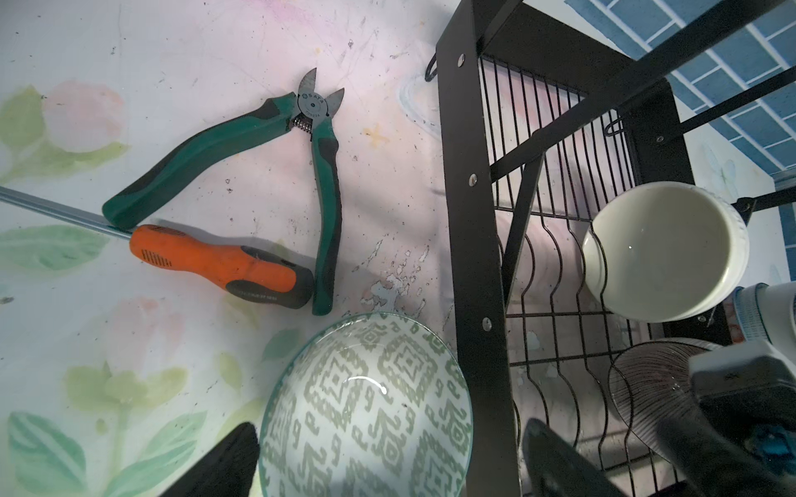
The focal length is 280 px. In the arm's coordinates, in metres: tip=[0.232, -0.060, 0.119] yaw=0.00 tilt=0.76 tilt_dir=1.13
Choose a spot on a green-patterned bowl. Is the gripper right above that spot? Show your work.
Green-patterned bowl: at (366, 408)
Where the gripper would land: (327, 385)
Gap right in the image: about 0.029 m
Gap up in the image: about -0.016 m
Image right, in the arm's axes = (cos(yaw), sin(yaw)) = (cos(0.00), sin(0.00)) = (1.000, 0.000)
Image up, in the arm's axes = (-sin(yaw), cos(yaw)) = (0.000, 1.000)
Move = gap right * image right + gap up * image up = 0.029 * (1.000, 0.000) + (-0.016) * (0.000, 1.000) = (0.029, -0.016) m
New position = tip + move = (0.232, -0.060) + (0.029, -0.016) = (0.261, -0.076) m
Distance to move = sqrt(0.029^2 + (-0.016)^2) = 0.033 m
Lined up (within 0.02 m)? 0.033 >= 0.02, so no
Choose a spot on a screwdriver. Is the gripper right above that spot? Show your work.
Screwdriver: at (224, 267)
Where the gripper would land: (327, 385)
Gap right in the image: about -0.064 m
Gap up in the image: about 0.067 m
Image right, in the arm's axes = (cos(yaw), sin(yaw)) = (cos(0.00), sin(0.00)) = (1.000, 0.000)
Image up, in the arm's axes = (-sin(yaw), cos(yaw)) = (0.000, 1.000)
Move = gap right * image right + gap up * image up = -0.064 * (1.000, 0.000) + 0.067 * (0.000, 1.000) = (-0.064, 0.067) m
New position = tip + move = (0.232, -0.060) + (-0.064, 0.067) = (0.168, 0.007) m
Distance to move = sqrt((-0.064)^2 + 0.067^2) = 0.093 m
Lined up (within 0.02 m)? 0.093 >= 0.02, so no
